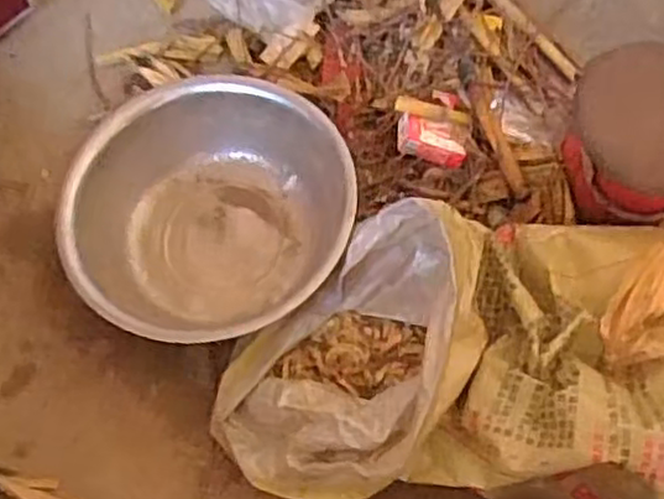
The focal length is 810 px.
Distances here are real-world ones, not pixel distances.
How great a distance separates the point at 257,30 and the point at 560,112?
1.725 ft

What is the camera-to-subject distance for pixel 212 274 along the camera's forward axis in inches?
46.33

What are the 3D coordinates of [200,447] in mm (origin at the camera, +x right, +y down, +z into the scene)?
(-180, 273, 1124)

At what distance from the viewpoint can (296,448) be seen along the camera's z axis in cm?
102.7

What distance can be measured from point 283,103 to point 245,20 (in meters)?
0.24

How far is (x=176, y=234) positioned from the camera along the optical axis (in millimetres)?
1195

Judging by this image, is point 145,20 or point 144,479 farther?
point 145,20

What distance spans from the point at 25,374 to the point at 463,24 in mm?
882

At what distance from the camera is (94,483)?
1.07 m

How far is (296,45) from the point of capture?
1.37 m

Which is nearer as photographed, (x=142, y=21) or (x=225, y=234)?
(x=225, y=234)

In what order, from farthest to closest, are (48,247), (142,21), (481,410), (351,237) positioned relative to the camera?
(142,21) > (48,247) > (351,237) > (481,410)

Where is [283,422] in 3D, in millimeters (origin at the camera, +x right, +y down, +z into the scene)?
(-63, 229, 1071)

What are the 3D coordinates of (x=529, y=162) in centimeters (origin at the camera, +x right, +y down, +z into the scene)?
(30.1, -13.2, 121.1)

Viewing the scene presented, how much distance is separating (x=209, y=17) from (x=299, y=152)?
34.9cm

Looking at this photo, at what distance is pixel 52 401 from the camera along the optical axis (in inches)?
44.42

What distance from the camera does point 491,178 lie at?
1242 mm

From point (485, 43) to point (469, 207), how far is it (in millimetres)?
317

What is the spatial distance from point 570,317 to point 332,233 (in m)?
0.41

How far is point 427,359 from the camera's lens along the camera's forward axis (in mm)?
934

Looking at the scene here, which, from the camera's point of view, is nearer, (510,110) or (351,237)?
(351,237)

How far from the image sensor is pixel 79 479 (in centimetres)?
106.9

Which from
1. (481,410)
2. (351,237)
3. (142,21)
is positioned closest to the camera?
(481,410)
